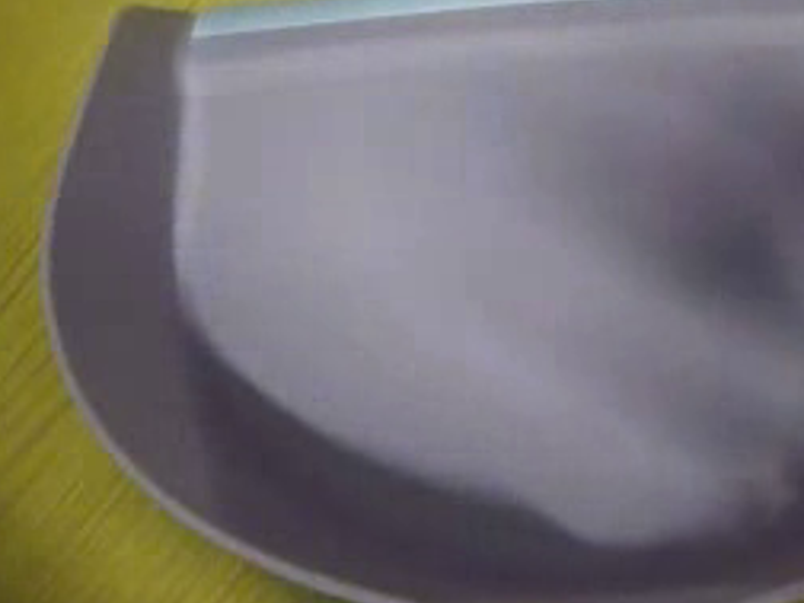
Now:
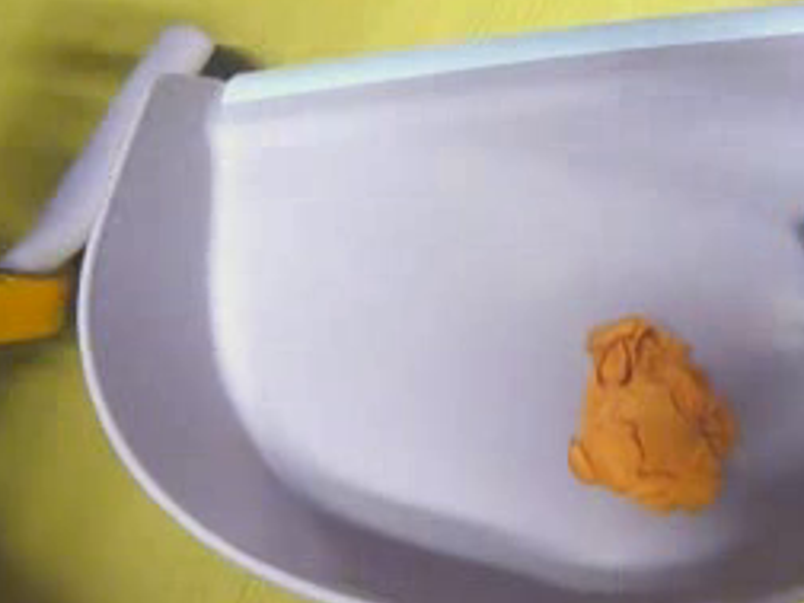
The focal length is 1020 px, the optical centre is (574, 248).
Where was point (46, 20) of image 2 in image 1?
out of view
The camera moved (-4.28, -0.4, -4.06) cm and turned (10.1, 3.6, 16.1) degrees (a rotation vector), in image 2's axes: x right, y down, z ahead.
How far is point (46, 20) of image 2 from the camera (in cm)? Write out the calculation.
In image 1: out of view, so can't triangulate
Estimated depth ≈ 51.9 cm
